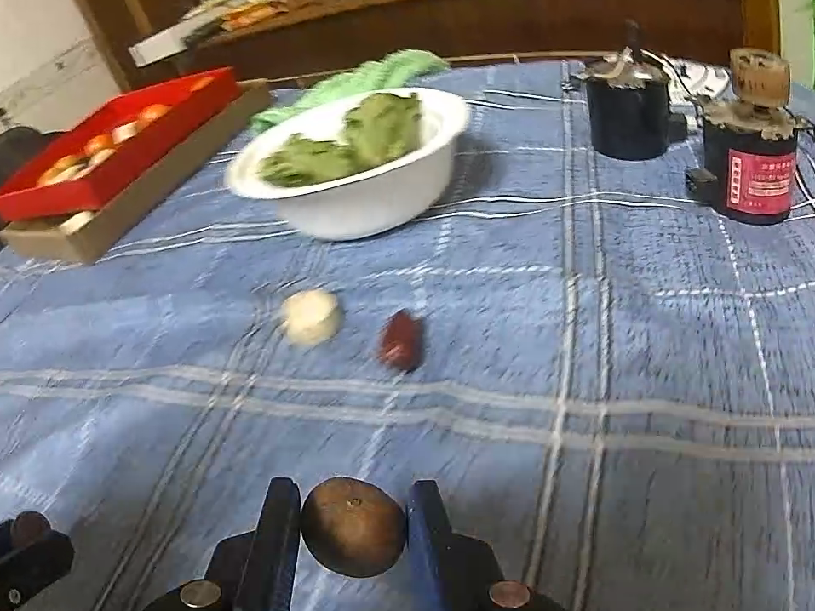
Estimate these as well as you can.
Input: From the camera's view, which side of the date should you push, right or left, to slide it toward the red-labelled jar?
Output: Left
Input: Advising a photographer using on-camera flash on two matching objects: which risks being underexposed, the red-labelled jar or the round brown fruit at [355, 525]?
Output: The red-labelled jar
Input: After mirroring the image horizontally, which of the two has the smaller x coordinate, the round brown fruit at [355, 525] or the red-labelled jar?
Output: The red-labelled jar
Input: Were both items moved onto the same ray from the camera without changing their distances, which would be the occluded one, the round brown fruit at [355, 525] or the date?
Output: The date
